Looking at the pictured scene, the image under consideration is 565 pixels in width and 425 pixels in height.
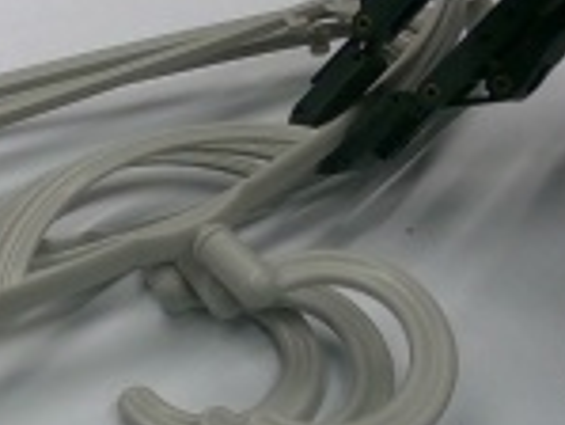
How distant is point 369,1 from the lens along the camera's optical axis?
28.4cm

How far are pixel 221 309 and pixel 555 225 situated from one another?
138 millimetres

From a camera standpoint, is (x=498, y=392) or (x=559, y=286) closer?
(x=498, y=392)

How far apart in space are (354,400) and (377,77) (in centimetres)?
11.5

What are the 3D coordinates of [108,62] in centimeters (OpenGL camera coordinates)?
(-7.0, 6.0, -32.2)

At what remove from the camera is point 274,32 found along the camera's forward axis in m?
0.36

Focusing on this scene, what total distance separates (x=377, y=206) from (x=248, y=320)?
0.08m

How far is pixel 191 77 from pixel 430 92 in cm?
14.7

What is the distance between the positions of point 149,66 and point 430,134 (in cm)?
12.5

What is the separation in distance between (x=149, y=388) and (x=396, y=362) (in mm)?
76

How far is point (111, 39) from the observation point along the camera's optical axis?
0.41 metres

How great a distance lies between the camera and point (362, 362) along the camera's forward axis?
245 millimetres

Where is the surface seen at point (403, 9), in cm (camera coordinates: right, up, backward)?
(4.0, 6.8, -27.9)

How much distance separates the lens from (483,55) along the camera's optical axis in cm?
26.7

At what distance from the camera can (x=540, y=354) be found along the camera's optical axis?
26.6 cm

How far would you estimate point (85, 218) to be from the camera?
29.9 cm

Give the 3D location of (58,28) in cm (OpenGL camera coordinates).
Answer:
(-11.8, 9.6, -42.1)

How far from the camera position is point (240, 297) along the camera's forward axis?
25.0cm

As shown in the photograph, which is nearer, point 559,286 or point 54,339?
point 54,339

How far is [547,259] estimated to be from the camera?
0.997ft
